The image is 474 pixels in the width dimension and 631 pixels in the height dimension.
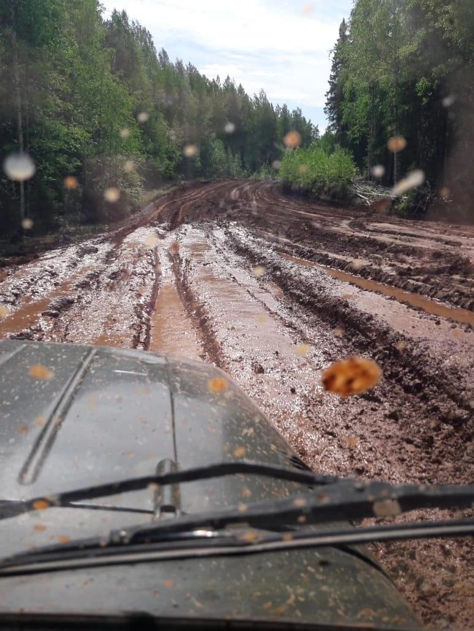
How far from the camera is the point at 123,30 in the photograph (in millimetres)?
54312

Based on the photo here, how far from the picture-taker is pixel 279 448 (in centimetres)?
245

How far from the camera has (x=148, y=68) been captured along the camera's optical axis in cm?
6562

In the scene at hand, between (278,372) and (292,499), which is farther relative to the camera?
(278,372)

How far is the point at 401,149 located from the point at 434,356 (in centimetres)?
2407

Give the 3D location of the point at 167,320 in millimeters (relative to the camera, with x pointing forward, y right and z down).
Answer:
(8438, -1165, 87)

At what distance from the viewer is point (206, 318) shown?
27.3 feet

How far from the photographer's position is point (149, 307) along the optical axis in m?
9.07

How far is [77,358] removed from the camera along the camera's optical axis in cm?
263

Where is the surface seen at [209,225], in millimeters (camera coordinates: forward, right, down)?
(20109, -1089, -3609)

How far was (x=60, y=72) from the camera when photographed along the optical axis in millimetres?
19359

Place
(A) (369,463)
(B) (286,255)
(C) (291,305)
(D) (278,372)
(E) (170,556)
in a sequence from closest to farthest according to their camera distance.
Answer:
(E) (170,556) → (A) (369,463) → (D) (278,372) → (C) (291,305) → (B) (286,255)

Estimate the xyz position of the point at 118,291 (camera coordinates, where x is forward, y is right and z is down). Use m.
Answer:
(9.89, -2.33, -0.46)

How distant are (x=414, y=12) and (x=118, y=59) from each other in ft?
123

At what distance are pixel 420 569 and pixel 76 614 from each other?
2.49 m

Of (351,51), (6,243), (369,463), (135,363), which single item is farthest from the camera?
(351,51)

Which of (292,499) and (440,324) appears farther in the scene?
(440,324)

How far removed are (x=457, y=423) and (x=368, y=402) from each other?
912 millimetres

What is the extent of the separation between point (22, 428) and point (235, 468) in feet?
2.85

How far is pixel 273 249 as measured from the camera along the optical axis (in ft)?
46.8

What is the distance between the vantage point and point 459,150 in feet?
75.9

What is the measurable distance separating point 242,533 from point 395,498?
0.42m
